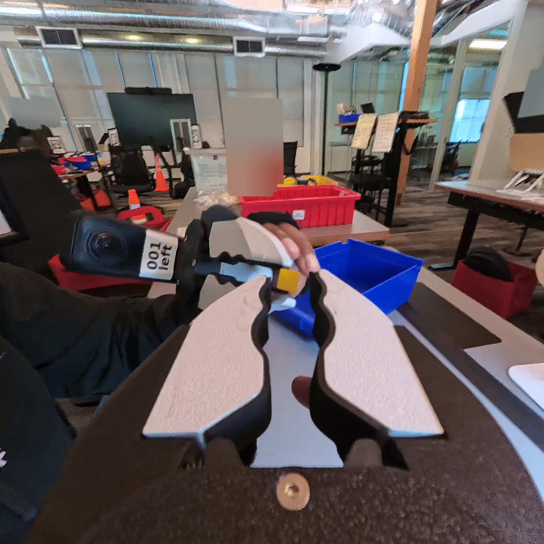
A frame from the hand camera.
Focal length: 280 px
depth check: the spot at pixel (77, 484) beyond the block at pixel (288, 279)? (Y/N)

N

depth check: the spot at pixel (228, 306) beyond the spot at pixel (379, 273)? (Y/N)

N

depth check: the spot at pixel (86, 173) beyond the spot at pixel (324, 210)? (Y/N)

Y

